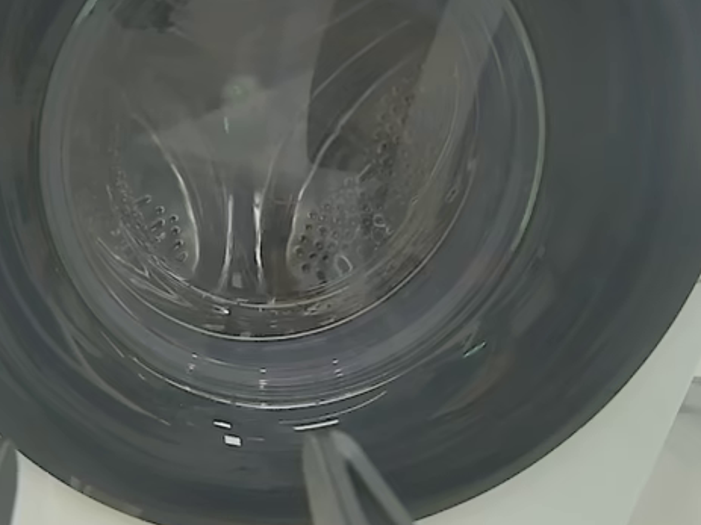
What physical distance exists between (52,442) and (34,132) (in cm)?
19.6

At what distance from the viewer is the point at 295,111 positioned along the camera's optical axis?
1.600 ft

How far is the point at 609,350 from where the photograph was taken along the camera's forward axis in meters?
0.494

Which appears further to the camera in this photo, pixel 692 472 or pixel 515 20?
pixel 692 472

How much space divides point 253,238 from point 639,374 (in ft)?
0.880

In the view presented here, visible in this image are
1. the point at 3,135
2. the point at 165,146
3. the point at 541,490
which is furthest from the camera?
the point at 541,490

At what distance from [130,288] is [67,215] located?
0.066 m

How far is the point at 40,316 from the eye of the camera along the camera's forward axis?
43.6 centimetres

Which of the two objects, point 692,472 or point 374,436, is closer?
point 374,436

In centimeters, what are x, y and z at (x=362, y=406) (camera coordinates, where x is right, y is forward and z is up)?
(0.9, 50.6, -9.6)

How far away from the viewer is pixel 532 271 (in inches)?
19.40

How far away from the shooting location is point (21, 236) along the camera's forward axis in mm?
425

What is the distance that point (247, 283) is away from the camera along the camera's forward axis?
0.522 m

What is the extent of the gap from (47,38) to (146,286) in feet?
0.548

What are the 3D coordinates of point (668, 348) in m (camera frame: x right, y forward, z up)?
(0.200, 0.543, -0.059)

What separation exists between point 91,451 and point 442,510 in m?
0.238

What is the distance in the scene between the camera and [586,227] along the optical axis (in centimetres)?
48.2

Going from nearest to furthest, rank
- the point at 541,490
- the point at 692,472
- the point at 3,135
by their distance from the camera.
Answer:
the point at 3,135 → the point at 541,490 → the point at 692,472

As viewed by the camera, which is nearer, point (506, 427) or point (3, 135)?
point (3, 135)

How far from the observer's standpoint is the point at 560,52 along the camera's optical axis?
0.451 m

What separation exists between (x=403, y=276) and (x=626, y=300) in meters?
0.130

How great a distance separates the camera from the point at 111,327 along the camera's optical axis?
1.530 ft

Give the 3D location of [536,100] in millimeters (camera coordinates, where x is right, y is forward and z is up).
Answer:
(98, 464, 86)
